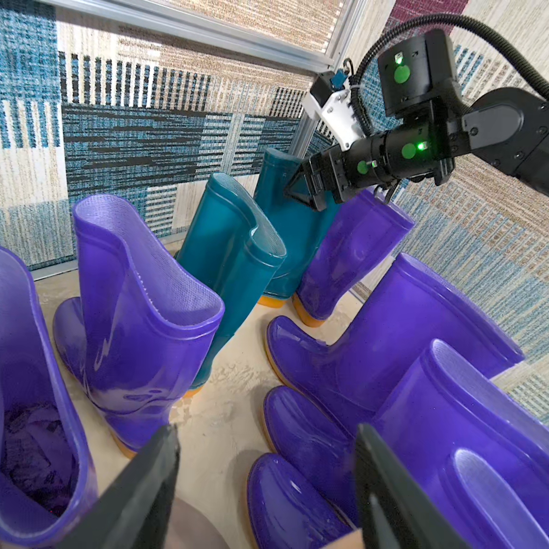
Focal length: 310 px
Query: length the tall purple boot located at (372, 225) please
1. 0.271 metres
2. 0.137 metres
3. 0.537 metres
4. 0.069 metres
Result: 1.
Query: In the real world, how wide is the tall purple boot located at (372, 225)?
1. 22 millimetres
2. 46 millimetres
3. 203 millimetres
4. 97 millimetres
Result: 4.
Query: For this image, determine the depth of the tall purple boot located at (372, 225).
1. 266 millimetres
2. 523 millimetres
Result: 2.
